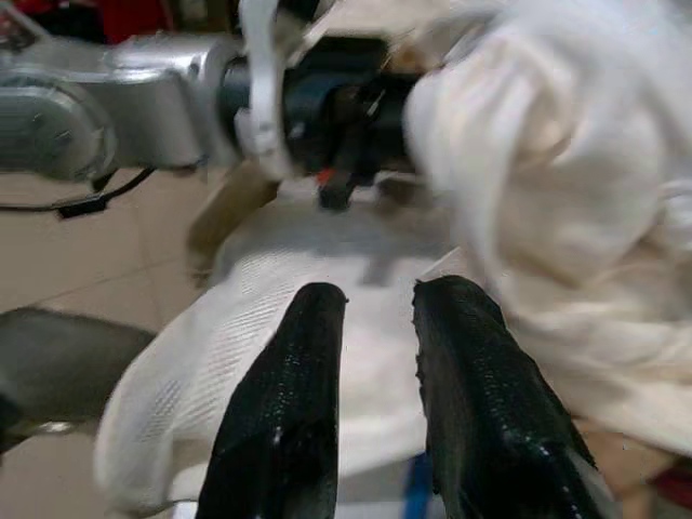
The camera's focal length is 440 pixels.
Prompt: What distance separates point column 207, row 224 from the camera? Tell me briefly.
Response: 12.6 inches from the camera.

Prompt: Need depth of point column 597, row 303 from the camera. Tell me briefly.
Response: Somewhere near 6.3 inches.

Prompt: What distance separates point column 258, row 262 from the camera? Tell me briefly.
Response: Roughly 9.7 inches from the viewpoint.

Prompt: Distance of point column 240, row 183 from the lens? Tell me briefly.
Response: I'd say 11.6 inches.

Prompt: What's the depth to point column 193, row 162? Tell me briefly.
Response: Point column 193, row 162 sits about 9.0 inches away.

